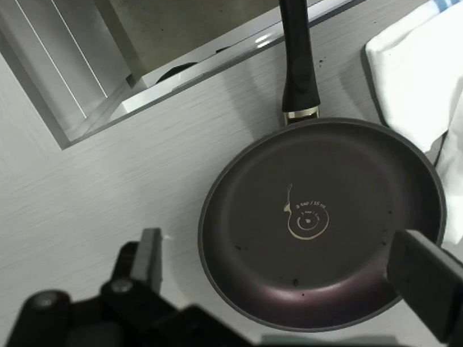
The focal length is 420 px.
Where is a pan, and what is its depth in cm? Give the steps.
Pixel: (330, 184)
Endpoints: (249, 146), (444, 215)
Span in the image = √((444 − 249)² + (215 − 146)²) = 207 px
Actual span ≈ 26.9 cm
Distance = focal length × actual span / span in the image = 420 × 26.9 / 207 = 54.6 cm
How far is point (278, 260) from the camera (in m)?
0.627
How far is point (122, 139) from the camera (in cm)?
56.3
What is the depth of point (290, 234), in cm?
60.7
